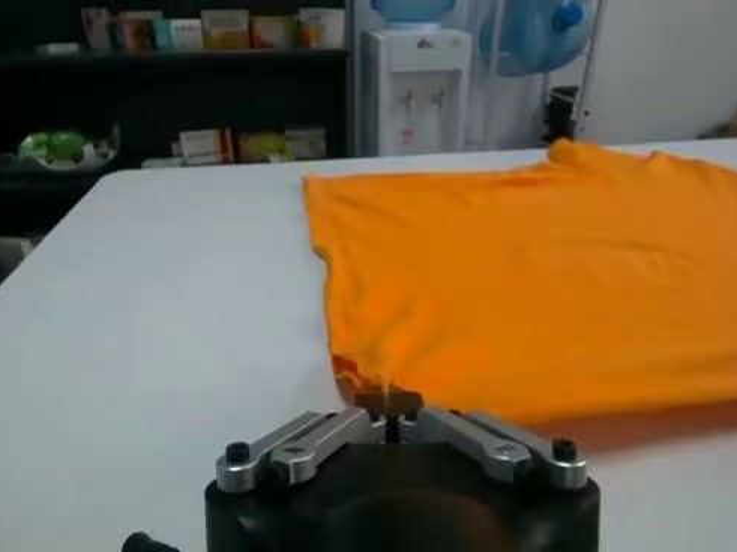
Depth comparison between the spot at 394,96 and the spot at 481,252: which is farther?
Answer:
spot at 394,96
Which is nearer to the camera, would you say: the spot at 237,245 or the spot at 598,203?
Answer:
spot at 237,245
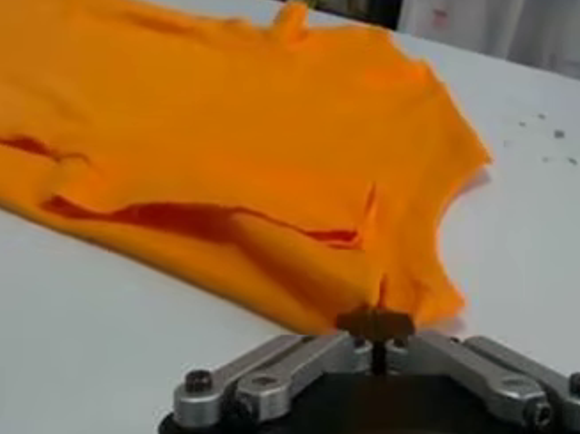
Depth comparison between the spot at 70,126 and the spot at 6,394: which is farther?
Answer:
spot at 70,126
Which is nearer to the camera, would you say: the spot at 320,18 or the spot at 506,303?
Answer:
spot at 506,303
